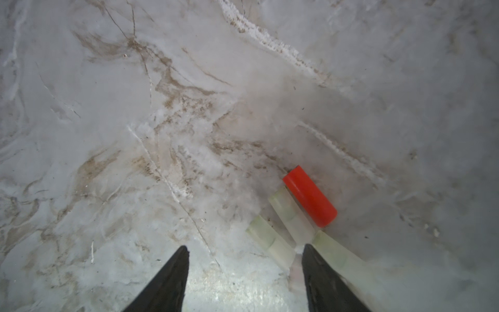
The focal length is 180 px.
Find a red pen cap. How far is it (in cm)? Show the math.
Location: (323, 212)
Edge pixels: (301, 204), (319, 189)
Span in the image = √((319 − 301)² + (204 − 189)²) = 23 px
Real span ≈ 1.5 cm
Distance = focal length × real span ÷ span in the image = 180 × 1.5 ÷ 23 = 11.7 cm
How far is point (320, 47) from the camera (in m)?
0.13
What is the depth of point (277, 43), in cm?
14.1
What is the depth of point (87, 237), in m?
0.17
